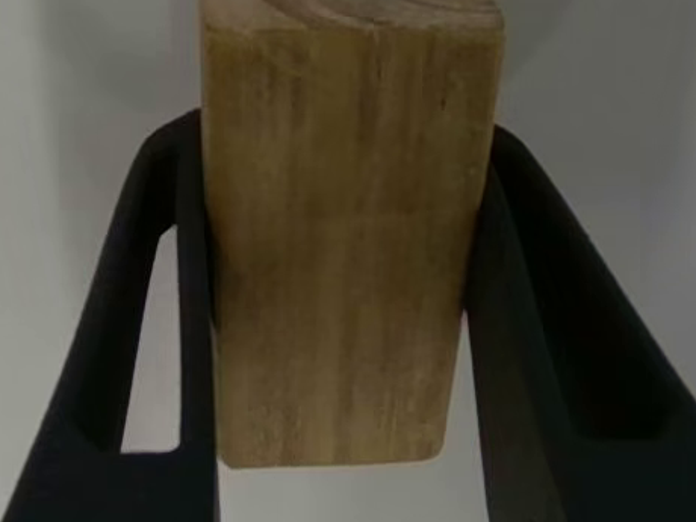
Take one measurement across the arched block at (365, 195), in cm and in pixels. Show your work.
Actual span ≈ 2.8 cm
Edges: (204, 199), (481, 193)
Span in pixels = √((481 - 204)² + (199 - 193)²) = 277 px
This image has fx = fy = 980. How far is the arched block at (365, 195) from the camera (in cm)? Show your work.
Distance from the camera = focal length × actual span / span in pixels = 980 × 2.8 / 277 = 9.9 cm
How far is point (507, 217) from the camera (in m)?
0.096
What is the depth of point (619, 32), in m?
0.121
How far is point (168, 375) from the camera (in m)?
0.151
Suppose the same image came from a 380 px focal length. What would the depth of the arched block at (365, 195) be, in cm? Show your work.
Distance from the camera = focal length × actual span / span in pixels = 380 × 2.8 / 277 = 3.8 cm
